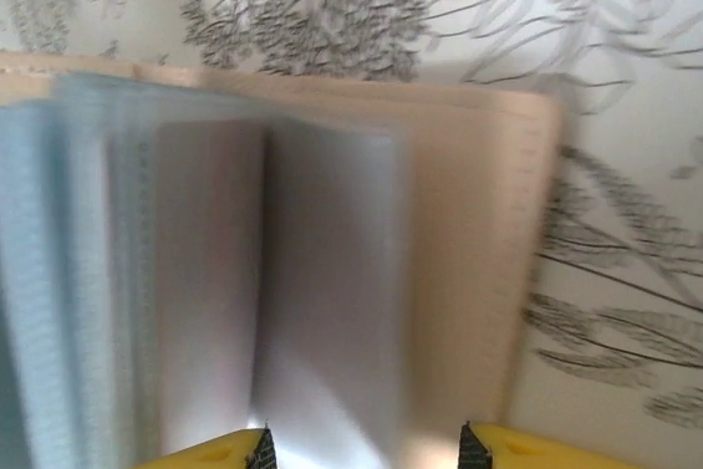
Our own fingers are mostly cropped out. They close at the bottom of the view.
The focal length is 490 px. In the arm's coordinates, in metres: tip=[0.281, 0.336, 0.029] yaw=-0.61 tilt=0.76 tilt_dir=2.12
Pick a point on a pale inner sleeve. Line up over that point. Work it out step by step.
Pale inner sleeve: at (322, 338)
Where the gripper would land: (402, 427)
Offset right in the picture: about -0.017 m
Offset up in the picture: about 0.017 m
Picture right, in the arm's axes = (cos(yaw), sin(yaw)) = (cos(-0.61), sin(-0.61)) = (0.820, -0.573)
Picture up, in the arm's axes = (-sin(yaw), cos(yaw)) = (0.573, 0.820)
Move = offset right * picture right + offset up * picture up = -0.017 * (0.820, -0.573) + 0.017 * (0.573, 0.820) = (-0.004, 0.024) m
Target = tip + move = (0.281, 0.336) + (-0.004, 0.024) = (0.277, 0.360) m
Distance to move = sqrt((-0.004)^2 + 0.024^2) = 0.024 m
Already lined up (within 0.02 m)? 0.024 >= 0.02, so no
